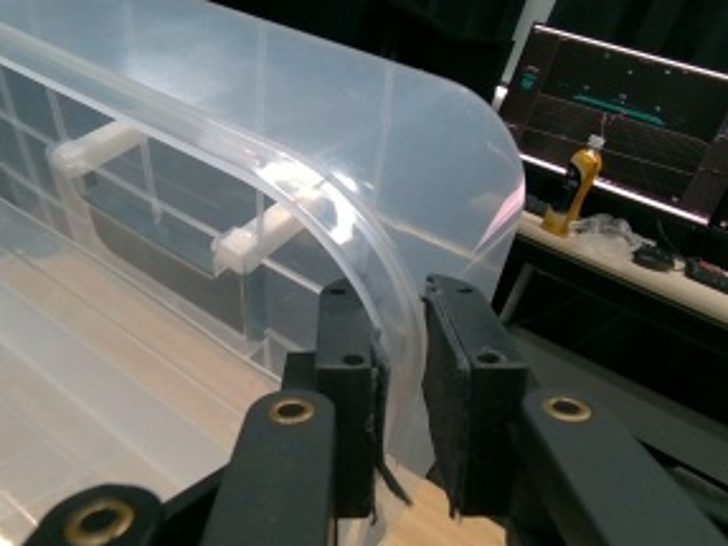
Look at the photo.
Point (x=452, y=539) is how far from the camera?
I'd estimate 0.42 meters.
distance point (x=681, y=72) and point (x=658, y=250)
Roughly 0.44 meters.
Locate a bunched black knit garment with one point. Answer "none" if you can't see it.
none
